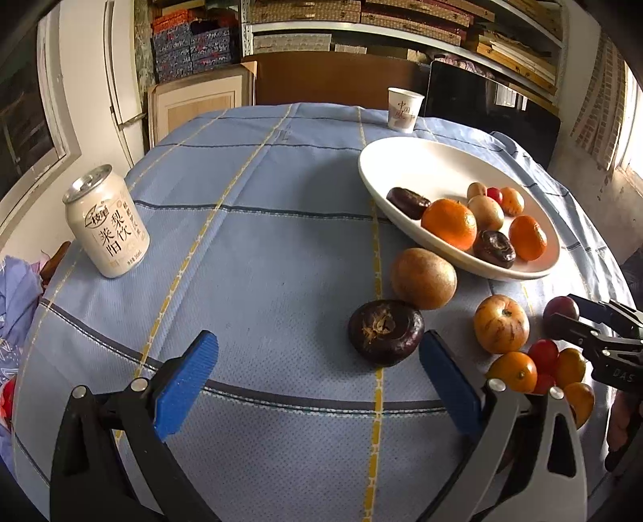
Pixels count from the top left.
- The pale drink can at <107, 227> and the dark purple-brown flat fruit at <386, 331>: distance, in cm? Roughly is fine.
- About 22 centimeters.
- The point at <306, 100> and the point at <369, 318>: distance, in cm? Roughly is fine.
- About 125 centimeters.
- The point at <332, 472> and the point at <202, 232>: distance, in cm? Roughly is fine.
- About 22 centimeters.
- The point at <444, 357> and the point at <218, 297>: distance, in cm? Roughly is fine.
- About 15 centimeters.
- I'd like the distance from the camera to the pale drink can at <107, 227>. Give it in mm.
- About 140 millimeters.
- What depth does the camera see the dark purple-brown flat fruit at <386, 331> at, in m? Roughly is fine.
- About 0.14 meters.
